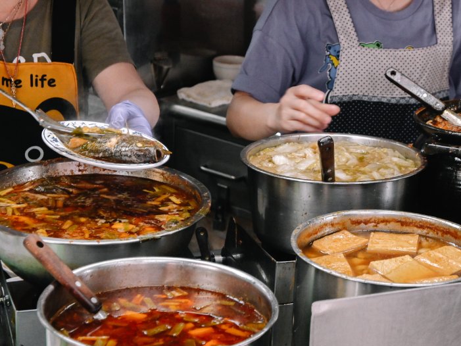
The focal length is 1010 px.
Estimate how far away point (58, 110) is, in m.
2.500
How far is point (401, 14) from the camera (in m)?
2.552
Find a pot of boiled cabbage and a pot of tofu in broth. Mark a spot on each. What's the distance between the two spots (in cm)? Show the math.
Pot of boiled cabbage: pixel (313, 196), depth ≈ 179.5 cm
Pot of tofu in broth: pixel (375, 259), depth ≈ 169.5 cm
Offset in the image plane ≈ 14.8 cm
Depth offset = 179.5 - 169.5 = 10.0 cm
Straight-line distance = √(offset in the image plane² + depth offset²) = √(14.8² + 10.0²) = 17.9 cm
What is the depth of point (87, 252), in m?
1.654
